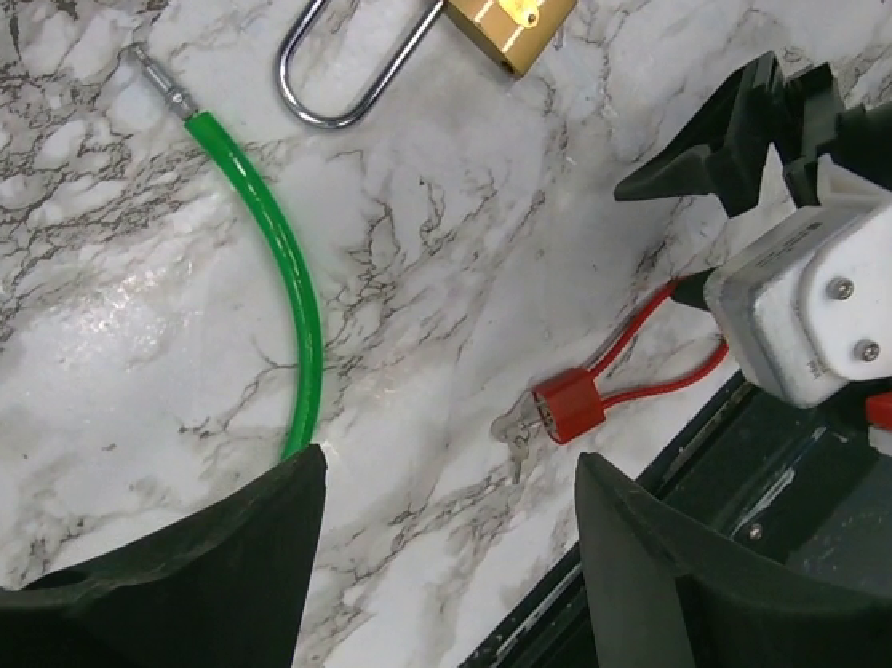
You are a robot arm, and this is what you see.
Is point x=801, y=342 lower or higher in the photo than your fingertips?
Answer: higher
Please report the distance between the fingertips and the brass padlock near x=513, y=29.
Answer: roughly 23.1 centimeters
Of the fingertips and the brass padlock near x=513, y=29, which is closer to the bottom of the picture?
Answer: the fingertips
